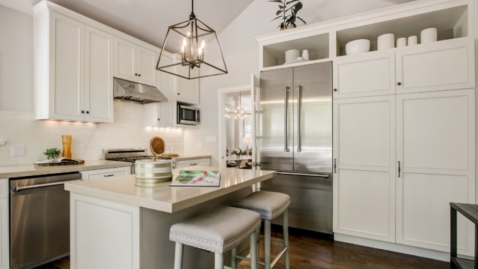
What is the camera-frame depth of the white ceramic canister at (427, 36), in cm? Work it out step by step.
Edges: (420, 36), (437, 36)
Actual span across the line of sight ≈ 17.4 cm
Span in pixels = 437 - 420 = 17 px
Focal length ≈ 260 px
Depth = focal length · actual span / span in pixels = 260 · 17.4 / 17 = 266.1 cm
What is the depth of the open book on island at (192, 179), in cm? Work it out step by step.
Edges: (172, 179), (220, 180)
Actual span across the line of sight ≈ 31.4 cm
Span in pixels = √((220 - 172)² + (180 - 179)²) = 48 px
Depth = focal length · actual span / span in pixels = 260 · 31.4 / 48 = 170.1 cm
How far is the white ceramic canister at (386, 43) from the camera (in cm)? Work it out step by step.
Edges: (377, 42), (394, 42)
Actual span across the line of sight ≈ 19.1 cm
Span in pixels = 394 - 377 = 17 px
Depth = focal length · actual span / span in pixels = 260 · 19.1 / 17 = 292.1 cm
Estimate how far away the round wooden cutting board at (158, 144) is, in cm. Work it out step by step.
Edges: (157, 136), (157, 155)
Actual span across the line of sight ≈ 31.6 cm
Span in pixels = 155 - 136 = 19 px
Depth = focal length · actual span / span in pixels = 260 · 31.6 / 19 = 432.4 cm
